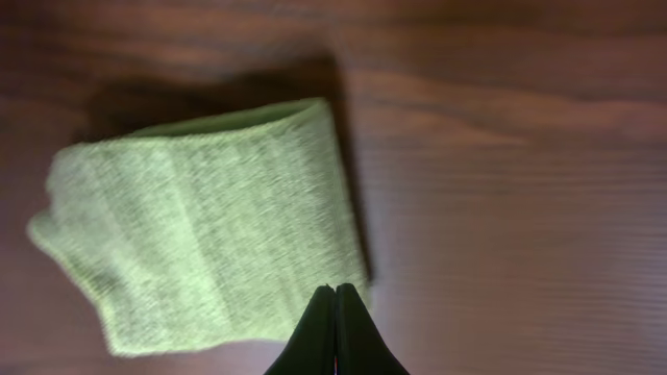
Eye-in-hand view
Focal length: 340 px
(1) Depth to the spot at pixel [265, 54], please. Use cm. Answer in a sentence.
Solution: The spot at pixel [265, 54] is at a depth of 15.3 centimetres.
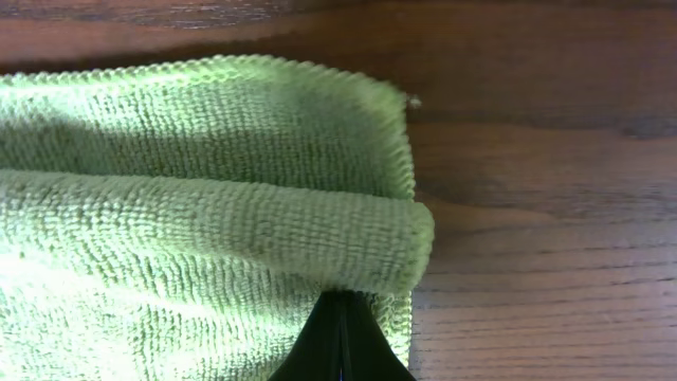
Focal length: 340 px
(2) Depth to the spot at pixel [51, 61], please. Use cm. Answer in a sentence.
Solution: The spot at pixel [51, 61] is at a depth of 7.8 centimetres.
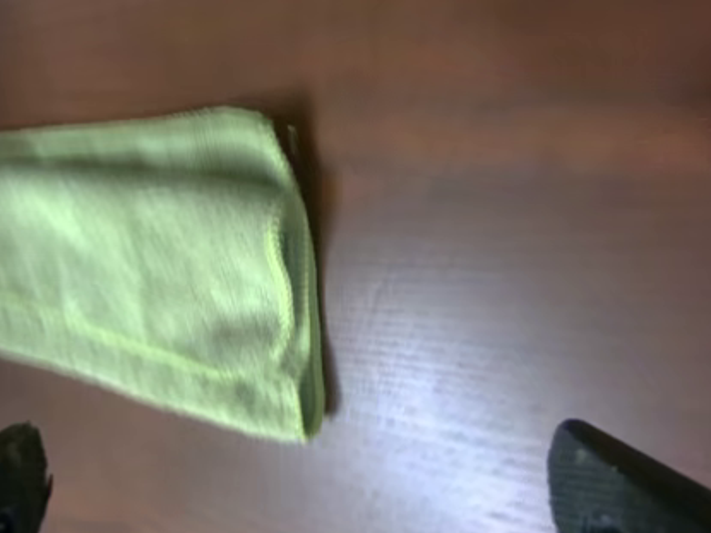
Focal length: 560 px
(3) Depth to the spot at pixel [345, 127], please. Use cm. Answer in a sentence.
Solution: The spot at pixel [345, 127] is at a depth of 17.7 centimetres.
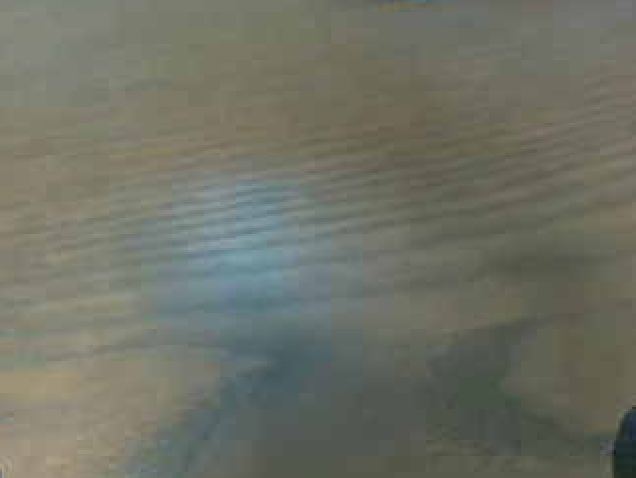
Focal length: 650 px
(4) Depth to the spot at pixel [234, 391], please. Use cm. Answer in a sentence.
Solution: The spot at pixel [234, 391] is at a depth of 18.6 centimetres.
